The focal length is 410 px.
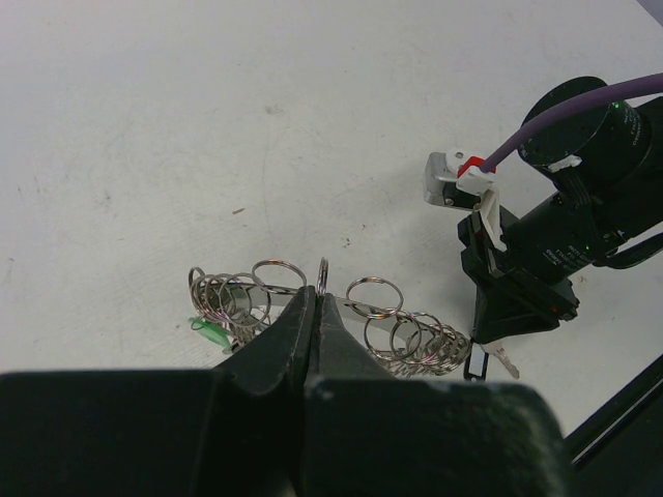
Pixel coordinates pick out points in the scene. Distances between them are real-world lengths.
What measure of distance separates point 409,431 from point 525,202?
0.489 m

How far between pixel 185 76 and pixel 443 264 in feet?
1.148

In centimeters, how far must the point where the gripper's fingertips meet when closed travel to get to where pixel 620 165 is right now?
20.0

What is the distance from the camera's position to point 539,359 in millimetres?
400

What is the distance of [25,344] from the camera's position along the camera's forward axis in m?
0.338

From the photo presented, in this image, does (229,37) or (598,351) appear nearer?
(598,351)

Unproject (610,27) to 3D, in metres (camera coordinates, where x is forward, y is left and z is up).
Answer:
(0.595, -0.415, 0.333)

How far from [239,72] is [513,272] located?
36.5 cm

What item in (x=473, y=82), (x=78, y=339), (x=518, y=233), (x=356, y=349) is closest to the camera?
(x=356, y=349)

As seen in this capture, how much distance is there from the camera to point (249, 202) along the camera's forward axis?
1.350 feet

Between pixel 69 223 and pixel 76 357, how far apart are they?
12.6 cm

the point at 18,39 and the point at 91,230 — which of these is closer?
the point at 91,230

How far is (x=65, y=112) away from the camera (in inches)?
16.35

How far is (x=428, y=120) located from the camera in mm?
482

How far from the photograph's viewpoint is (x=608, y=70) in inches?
22.12

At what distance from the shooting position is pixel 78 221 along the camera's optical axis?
379 millimetres

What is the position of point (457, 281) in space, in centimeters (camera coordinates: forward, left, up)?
(41.6, -13.1, -2.9)

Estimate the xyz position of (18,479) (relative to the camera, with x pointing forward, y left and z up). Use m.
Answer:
(0.029, 0.022, -0.016)

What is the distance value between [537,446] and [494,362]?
1.315 feet

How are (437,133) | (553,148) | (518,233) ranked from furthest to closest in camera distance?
(437,133)
(518,233)
(553,148)

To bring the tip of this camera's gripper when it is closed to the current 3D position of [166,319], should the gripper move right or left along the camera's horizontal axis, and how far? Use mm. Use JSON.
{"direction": "left", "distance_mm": 140}

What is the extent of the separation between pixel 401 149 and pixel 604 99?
0.913 feet

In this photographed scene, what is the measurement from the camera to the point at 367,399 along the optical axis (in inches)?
1.27

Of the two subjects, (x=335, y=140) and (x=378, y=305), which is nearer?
(x=378, y=305)

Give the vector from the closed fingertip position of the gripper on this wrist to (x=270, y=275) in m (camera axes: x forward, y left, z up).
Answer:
(0.240, 0.051, -0.005)

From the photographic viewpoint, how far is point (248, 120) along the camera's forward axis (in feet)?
1.457

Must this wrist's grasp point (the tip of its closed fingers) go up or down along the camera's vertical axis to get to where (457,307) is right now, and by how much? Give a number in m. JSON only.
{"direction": "down", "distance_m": 0.037}
